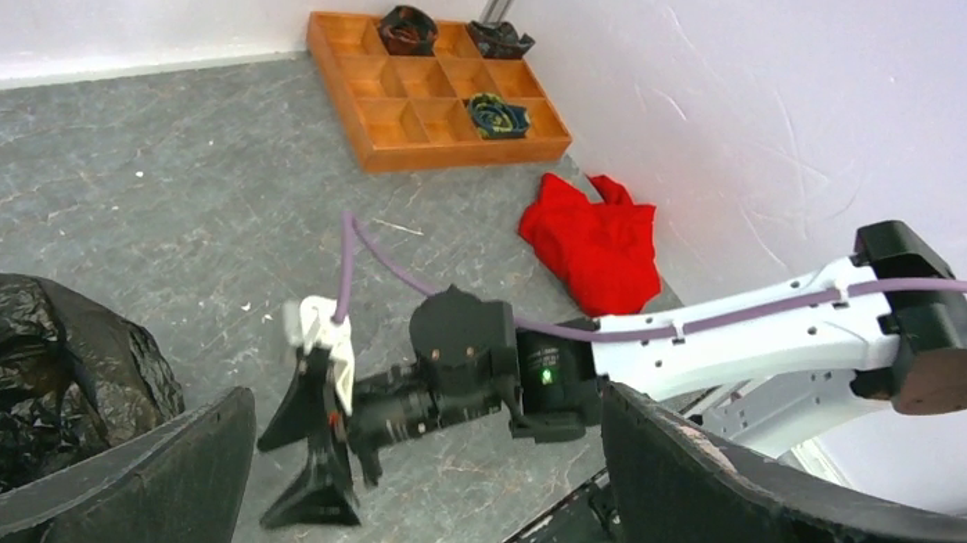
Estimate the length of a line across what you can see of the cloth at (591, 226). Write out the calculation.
True size ≈ 24.2 cm
Edges: (546, 173), (652, 298)
Apparent size = √((652 - 546)² + (298 - 173)²) = 164 px
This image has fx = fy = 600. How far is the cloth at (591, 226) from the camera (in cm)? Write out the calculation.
Depth = focal length × true size / apparent size = 600 × 24.2 / 164 = 88.5 cm
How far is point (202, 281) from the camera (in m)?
0.639
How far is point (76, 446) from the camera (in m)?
0.291
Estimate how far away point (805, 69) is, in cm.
72.1
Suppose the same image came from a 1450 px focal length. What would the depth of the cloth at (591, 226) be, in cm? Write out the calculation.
Depth = focal length × true size / apparent size = 1450 × 24.2 / 164 = 214.0 cm
